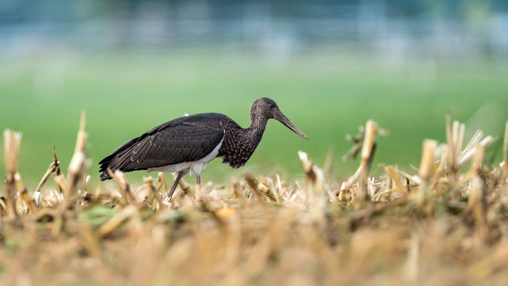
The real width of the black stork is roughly 0.3 m.
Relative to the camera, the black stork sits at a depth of 2.6 m.
